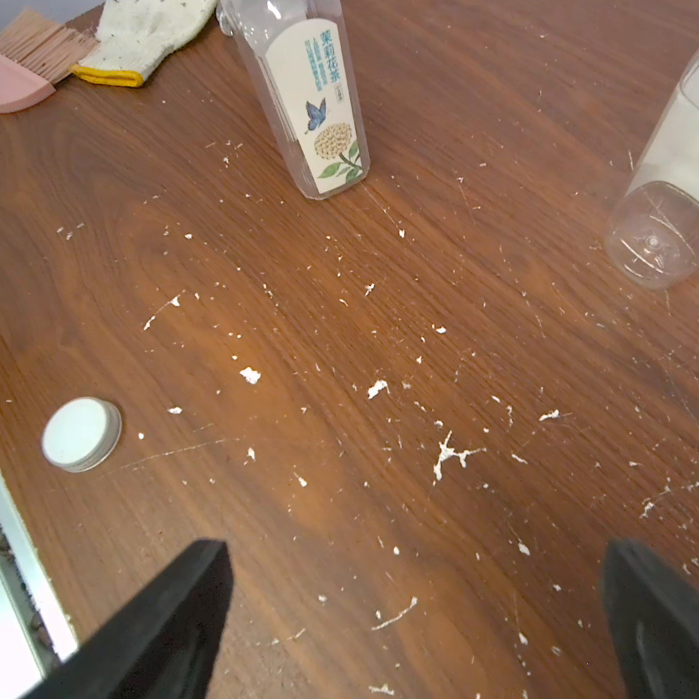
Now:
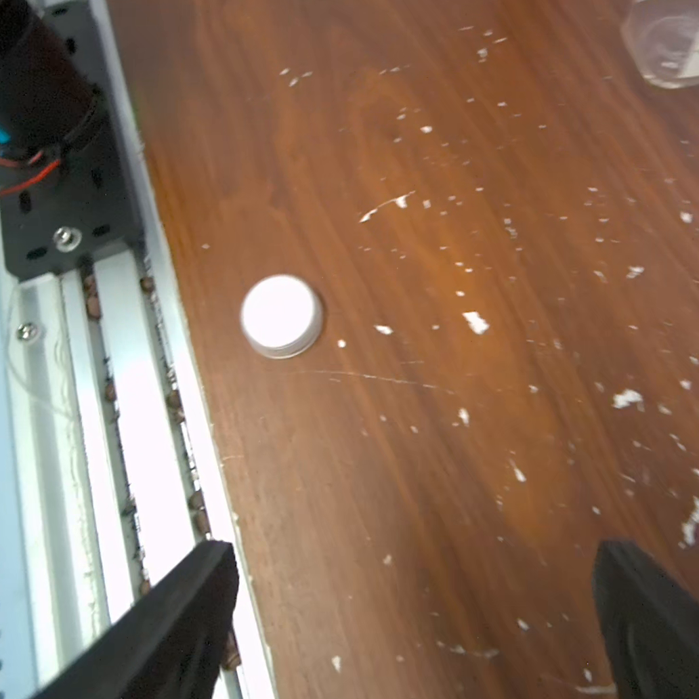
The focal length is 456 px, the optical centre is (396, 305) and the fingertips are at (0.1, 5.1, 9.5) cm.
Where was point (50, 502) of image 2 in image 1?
out of view
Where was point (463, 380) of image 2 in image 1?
[247, 425]
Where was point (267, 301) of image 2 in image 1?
[64, 426]
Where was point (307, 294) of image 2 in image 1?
[100, 406]
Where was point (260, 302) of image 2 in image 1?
[58, 429]
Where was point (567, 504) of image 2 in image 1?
[343, 488]
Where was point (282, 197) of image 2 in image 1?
[72, 334]
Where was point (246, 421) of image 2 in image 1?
[66, 533]
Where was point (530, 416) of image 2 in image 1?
[304, 432]
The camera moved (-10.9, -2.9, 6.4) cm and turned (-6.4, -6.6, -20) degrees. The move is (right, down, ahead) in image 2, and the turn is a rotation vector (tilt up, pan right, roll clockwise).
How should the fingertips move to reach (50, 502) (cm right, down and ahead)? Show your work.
Same point in image 1: out of view, so can't triangulate
Estimated depth ≈ 20.8 cm
Right of the camera ≈ -15.9 cm
Down from the camera ≈ 8.4 cm
From the fingertips = (right, down, depth) - fingertips = (-15.9, 8.4, 20.8) - (0.1, 5.1, 9.5) = (-16.0, 3.3, 11.3) cm
Between the fingers? no
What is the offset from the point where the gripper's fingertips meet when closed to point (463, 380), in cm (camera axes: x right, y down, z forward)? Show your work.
Same point in image 1: (247, 425)
Lens distortion: small
Without the rotation = (247, 425) rotated by (6.4, 6.6, 20) degrees = (283, 324)
Shift in x = 283 - 463 = -180 px
Pixels from centre = 283 - 396 = -113 px
Depth = (focal length * move right - pixels from centre * move ahead) / shift = (456 * (-10.9) - (-113) * 6.4) / (-180) = (-4970.4 - (-723.2)) / (-180) = -4247.2 / (-180) = 23.6 cm
Right of the camera ≈ 3.5 cm
Down from the camera ≈ 3.6 cm
From the fingertips = (right, down, depth) - fingertips = (3.5, 3.6, 23.6) - (0.1, 5.1, 9.5) = (3.4, -1.5, 14.1) cm
Between the fingers? no
